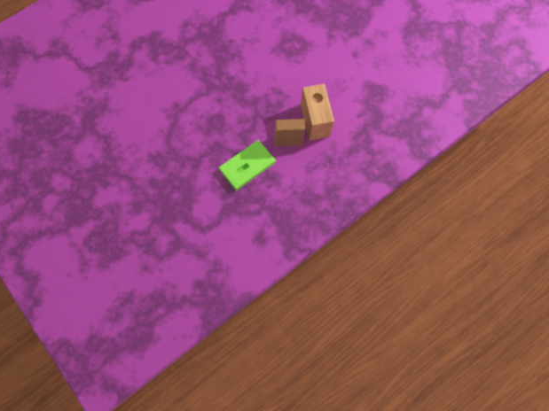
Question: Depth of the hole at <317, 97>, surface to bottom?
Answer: around 0.7 cm

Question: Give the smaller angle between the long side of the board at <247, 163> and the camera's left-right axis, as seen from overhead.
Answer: around 38°

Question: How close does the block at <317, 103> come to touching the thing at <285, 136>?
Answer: around 0.9 cm

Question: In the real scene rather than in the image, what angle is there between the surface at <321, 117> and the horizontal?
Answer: around 0°

